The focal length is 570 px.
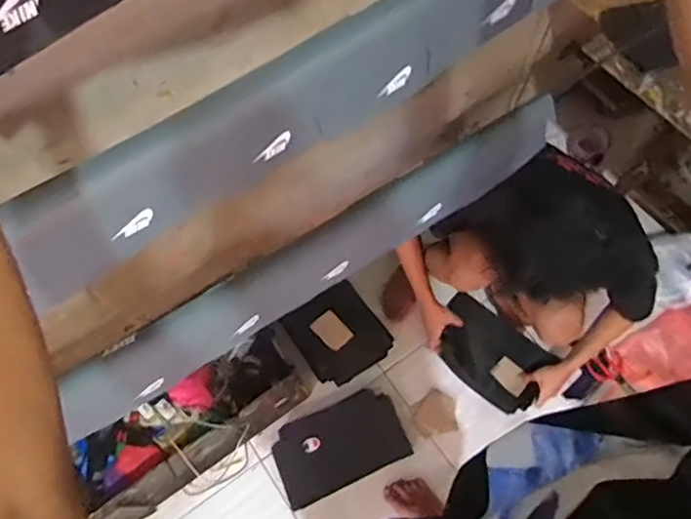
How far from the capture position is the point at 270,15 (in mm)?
804

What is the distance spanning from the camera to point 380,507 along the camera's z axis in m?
1.351

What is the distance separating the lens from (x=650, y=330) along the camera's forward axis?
1392mm

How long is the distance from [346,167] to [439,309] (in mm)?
415

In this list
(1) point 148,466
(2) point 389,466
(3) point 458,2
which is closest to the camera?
(3) point 458,2

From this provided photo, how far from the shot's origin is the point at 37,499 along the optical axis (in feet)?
0.810

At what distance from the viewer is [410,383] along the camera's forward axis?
144.9cm

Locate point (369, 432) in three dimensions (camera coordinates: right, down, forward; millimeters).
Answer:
(59, 427, 1410)

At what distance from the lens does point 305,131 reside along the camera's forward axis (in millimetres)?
833

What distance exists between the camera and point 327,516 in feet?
4.426

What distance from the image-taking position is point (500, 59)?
4.411ft

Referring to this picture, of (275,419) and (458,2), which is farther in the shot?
(275,419)

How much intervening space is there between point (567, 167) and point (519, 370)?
532 mm

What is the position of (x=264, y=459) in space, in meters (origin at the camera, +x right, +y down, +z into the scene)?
(-0.198, 0.486, 1.388)

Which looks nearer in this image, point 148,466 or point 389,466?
point 148,466

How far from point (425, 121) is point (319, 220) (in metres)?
0.337

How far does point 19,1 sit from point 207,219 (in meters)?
0.827

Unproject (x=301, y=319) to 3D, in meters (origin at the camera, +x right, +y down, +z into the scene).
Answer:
(-0.112, 0.152, 1.445)

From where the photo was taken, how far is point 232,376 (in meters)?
1.376

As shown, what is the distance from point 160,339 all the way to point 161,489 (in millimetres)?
526

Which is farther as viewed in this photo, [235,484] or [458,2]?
[235,484]

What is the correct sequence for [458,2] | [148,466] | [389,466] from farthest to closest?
[389,466]
[148,466]
[458,2]

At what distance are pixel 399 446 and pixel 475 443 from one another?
18.6cm
